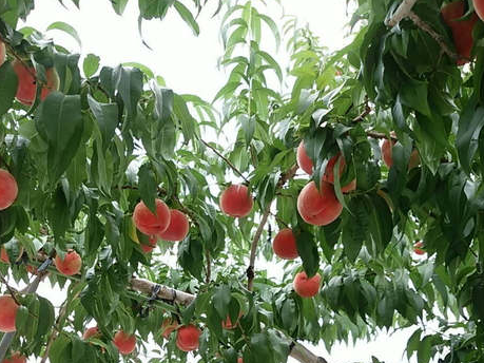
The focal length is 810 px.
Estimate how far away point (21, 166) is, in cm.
130.0
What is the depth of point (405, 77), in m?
1.079
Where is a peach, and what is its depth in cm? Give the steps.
Location: (459, 30)
Opposite edges: (452, 2), (467, 61)
Span in the image = sqrt((467 - 452)^2 + (61 - 2)^2) = 61 px
Actual span: about 8.0 cm
Depth = focal length * actual span / span in the image = 810 * 8.0 / 61 = 106.2 cm
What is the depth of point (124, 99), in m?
1.092
